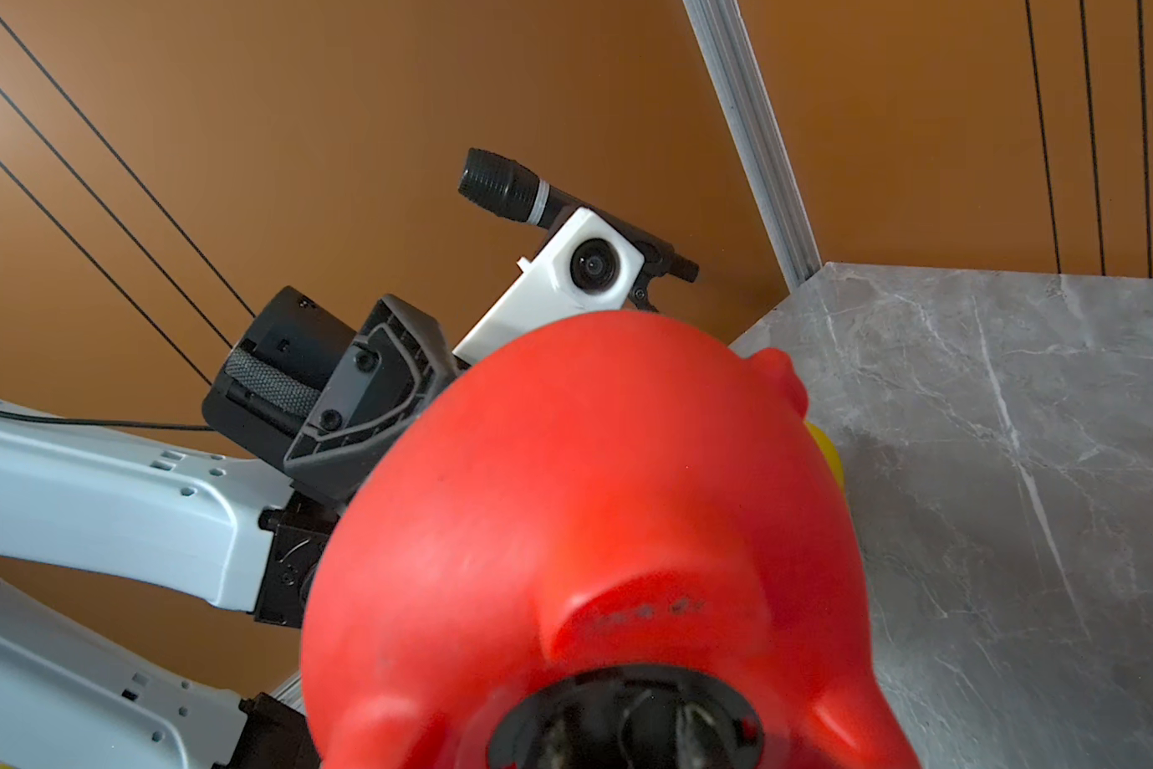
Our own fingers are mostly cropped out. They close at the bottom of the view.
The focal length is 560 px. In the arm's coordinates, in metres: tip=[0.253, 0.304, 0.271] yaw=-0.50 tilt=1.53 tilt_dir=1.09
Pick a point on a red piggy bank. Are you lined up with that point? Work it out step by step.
Red piggy bank: pixel (604, 509)
Where the gripper would land if lowered vertically: below the image
Error right in the image ≈ 0.016 m
Error up in the image ≈ 0.003 m
Image right, in the arm's axes = (cos(yaw), sin(yaw)) = (cos(-0.50), sin(-0.50)) = (0.878, -0.479)
Image up, in the arm's axes = (-sin(yaw), cos(yaw)) = (0.479, 0.878)
Move = error right × image right + error up × image up = 0.016 × (0.878, -0.479) + 0.003 × (0.479, 0.878) = (0.015, -0.005) m
New position = tip + move = (0.253, 0.304) + (0.015, -0.005) = (0.268, 0.299) m
Distance to move = √(0.015² + (-0.005)²) = 0.016 m
Lined up (within 0.02 m)? 0.016 < 0.02, so yes
